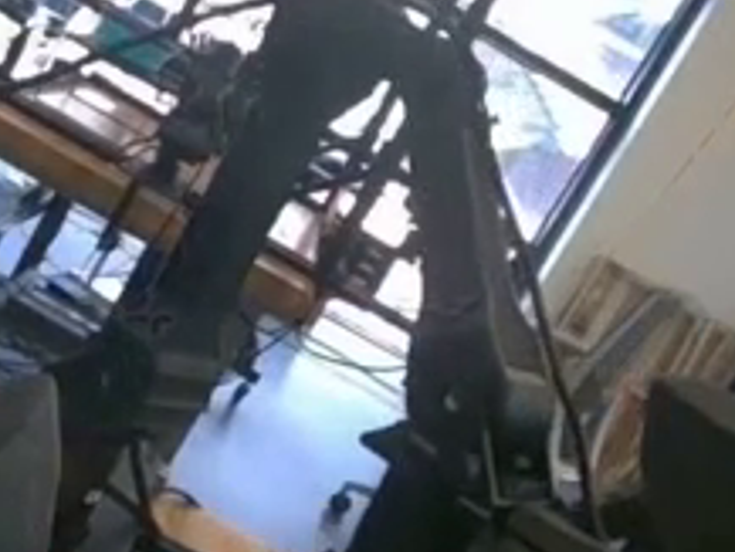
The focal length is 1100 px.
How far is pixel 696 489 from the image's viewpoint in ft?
0.328

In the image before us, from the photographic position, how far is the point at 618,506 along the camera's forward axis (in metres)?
0.727

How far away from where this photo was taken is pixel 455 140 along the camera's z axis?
0.591 metres

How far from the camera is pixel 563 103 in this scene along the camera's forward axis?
4078 millimetres

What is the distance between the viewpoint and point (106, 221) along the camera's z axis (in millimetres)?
1884

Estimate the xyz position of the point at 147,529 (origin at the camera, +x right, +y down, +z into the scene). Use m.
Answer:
(-0.150, 0.172, 0.739)

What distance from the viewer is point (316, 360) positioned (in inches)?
155.80

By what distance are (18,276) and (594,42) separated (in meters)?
2.303

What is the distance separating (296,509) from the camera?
3013 mm

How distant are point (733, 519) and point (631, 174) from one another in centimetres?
401.1

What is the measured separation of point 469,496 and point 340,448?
312.5 cm

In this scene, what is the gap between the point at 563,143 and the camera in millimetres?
4083

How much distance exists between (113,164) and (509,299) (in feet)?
4.808

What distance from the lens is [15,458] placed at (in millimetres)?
87

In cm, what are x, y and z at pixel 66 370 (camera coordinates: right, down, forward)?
(-19.6, 6.1, 70.0)

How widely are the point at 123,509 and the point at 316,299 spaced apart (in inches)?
51.23

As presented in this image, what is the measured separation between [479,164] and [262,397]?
317.9 centimetres

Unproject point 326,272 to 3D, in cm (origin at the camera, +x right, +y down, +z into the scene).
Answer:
(-8.4, -0.8, 212.4)
